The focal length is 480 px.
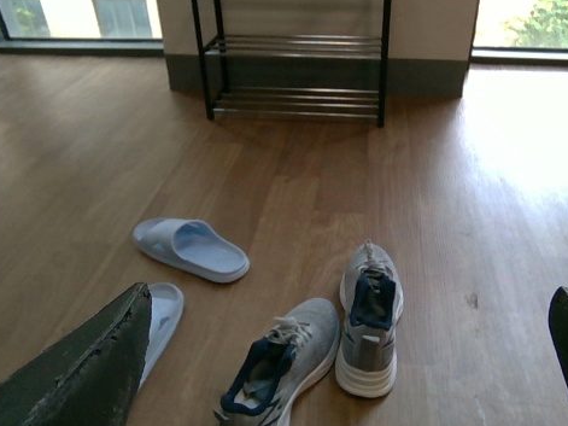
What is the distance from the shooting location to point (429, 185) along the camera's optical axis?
1057 mm

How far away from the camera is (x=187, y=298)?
2.656 ft

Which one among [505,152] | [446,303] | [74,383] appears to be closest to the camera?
[74,383]

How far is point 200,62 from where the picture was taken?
4.645 ft

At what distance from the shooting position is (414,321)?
2.457 feet

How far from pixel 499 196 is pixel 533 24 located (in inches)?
42.57

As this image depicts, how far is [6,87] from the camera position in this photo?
5.439 ft

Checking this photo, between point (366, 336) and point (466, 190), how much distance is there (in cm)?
55.7

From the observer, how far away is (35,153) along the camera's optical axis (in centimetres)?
125.3

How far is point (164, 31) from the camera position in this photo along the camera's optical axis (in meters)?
1.487

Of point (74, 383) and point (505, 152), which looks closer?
point (74, 383)

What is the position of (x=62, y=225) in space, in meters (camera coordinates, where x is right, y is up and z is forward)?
(-0.446, -0.024, 0.994)

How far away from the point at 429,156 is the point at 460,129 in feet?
0.616

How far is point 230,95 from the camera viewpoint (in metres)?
1.510

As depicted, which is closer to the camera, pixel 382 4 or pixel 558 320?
pixel 558 320

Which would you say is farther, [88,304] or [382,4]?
[382,4]

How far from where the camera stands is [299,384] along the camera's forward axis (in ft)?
1.977

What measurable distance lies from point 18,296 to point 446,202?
0.825 m

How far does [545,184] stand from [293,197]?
22.34 inches

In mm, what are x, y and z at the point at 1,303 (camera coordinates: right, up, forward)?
(-467, -149, 826)

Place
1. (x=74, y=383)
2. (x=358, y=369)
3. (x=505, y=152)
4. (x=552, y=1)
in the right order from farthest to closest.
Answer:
(x=552, y=1), (x=505, y=152), (x=358, y=369), (x=74, y=383)

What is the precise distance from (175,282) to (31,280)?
258 mm

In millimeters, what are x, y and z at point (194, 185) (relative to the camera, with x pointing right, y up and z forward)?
(-200, 63, 1097)
